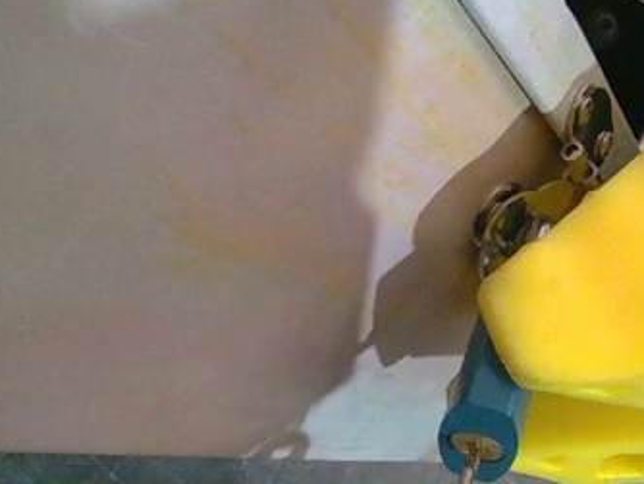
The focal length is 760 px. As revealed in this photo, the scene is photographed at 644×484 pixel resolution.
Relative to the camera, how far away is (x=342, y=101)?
0.092m

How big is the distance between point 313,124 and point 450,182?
0.095ft

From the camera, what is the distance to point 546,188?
12.1 centimetres

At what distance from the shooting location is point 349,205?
4.07 inches

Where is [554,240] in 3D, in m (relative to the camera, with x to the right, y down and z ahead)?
(0.031, 0.000, 0.098)

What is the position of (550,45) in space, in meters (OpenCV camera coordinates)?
(0.032, -0.027, 0.104)

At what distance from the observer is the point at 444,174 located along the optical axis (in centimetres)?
11.0

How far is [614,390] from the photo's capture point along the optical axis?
0.307ft

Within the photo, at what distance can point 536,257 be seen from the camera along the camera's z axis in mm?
98

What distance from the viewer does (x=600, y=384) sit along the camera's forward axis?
9.2 centimetres

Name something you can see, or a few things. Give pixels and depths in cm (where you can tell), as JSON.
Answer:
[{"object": "pink box", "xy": [93, 126]}, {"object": "small blue padlock", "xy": [481, 421], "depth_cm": 9.9}]

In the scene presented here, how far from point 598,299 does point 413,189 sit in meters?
0.030

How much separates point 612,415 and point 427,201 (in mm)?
44

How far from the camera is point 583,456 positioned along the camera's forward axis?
11.4 cm
